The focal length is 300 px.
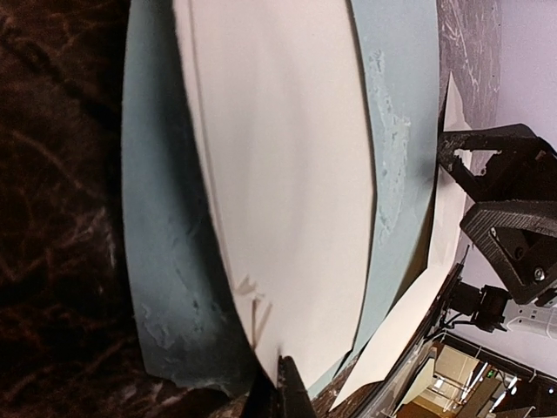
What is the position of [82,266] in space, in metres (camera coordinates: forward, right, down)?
(0.043, -0.032, 0.009)

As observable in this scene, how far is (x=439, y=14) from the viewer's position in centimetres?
12.6

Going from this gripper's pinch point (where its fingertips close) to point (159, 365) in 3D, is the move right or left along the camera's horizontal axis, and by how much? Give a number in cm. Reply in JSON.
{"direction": "left", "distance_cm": 2.8}

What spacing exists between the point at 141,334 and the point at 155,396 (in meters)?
0.02

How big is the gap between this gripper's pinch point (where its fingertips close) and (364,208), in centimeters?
6.4

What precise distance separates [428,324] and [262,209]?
52.2 centimetres

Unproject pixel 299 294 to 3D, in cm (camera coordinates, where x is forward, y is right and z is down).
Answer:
(8.9, 0.9, 2.6)

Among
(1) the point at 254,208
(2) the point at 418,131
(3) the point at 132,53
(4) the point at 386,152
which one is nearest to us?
(3) the point at 132,53

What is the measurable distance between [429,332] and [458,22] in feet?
1.80

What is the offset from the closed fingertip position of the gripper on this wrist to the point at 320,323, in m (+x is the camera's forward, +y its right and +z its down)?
(0.015, 0.016, -0.011)

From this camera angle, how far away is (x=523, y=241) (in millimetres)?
121

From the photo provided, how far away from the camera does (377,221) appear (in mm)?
116

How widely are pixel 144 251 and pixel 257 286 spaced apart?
0.106ft

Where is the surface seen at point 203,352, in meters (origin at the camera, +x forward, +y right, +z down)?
(0.067, -0.017, 0.035)

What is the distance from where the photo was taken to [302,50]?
0.200 feet

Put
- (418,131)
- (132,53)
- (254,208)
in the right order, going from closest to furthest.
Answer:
(132,53), (254,208), (418,131)

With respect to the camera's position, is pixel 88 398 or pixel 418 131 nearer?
pixel 88 398

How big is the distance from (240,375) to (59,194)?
0.07 meters

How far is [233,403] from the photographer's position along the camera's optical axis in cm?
8.8

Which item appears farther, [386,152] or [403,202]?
[403,202]

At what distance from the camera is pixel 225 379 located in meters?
0.08

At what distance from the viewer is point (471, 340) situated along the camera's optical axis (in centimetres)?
68.4

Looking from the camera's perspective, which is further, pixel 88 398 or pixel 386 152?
pixel 386 152

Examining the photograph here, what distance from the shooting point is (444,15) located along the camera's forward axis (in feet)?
0.43

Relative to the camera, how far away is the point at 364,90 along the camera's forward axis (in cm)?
8.3

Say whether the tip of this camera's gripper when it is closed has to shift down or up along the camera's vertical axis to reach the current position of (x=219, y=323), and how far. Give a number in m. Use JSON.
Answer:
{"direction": "up", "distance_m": 0.027}

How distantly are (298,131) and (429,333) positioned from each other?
60.5 cm
